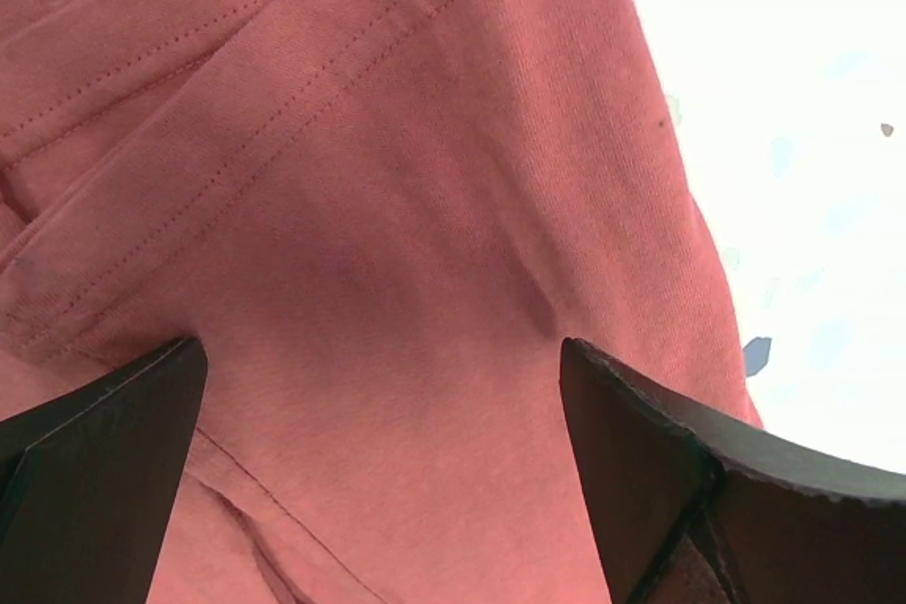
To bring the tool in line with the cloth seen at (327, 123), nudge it left.
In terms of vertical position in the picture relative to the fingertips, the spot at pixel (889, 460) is further down.
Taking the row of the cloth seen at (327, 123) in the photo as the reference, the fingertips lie below it.
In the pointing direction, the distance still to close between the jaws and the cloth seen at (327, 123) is 29 millimetres.
